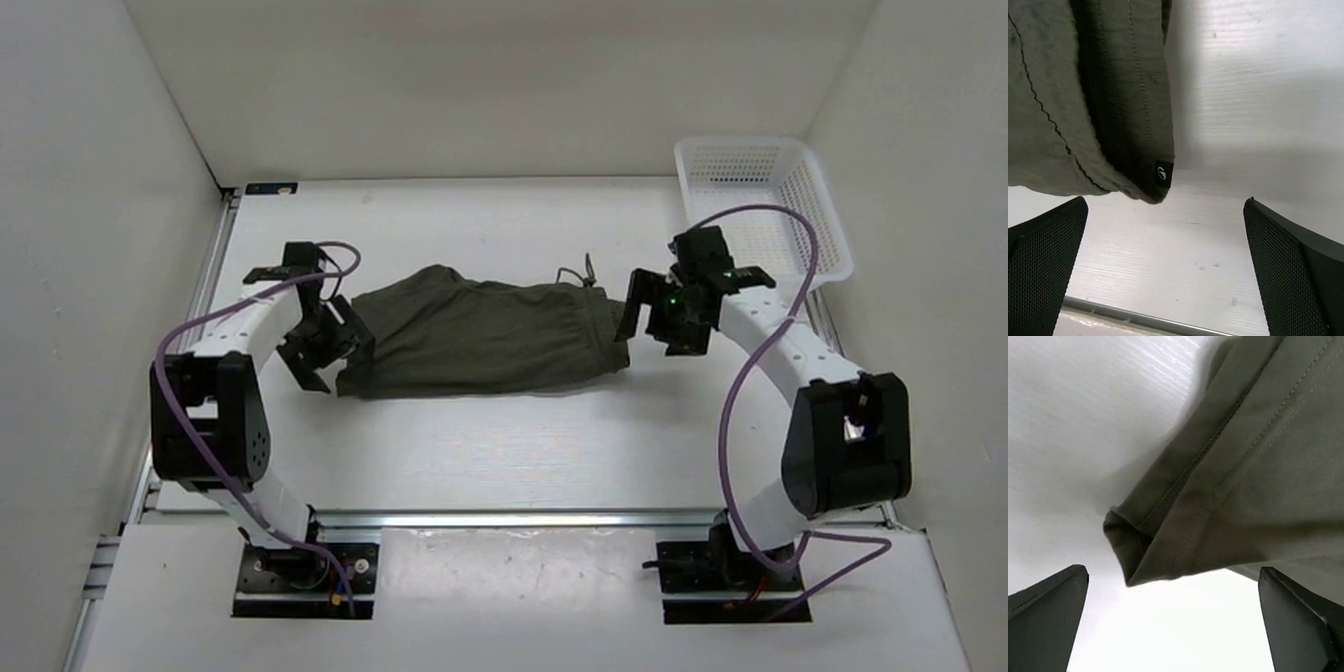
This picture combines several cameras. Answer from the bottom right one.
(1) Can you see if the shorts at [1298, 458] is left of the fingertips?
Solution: Nope.
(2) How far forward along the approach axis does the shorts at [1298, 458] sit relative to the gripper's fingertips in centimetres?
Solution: About 4.9 centimeters.
